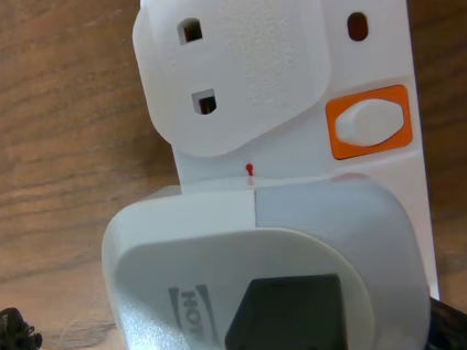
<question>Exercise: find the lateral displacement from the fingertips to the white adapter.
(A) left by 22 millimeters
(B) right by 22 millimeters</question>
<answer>B</answer>
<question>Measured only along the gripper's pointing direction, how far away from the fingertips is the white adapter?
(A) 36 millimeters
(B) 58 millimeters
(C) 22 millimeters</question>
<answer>C</answer>
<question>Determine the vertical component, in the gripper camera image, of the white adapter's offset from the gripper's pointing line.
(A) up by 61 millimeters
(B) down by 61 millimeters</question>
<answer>A</answer>
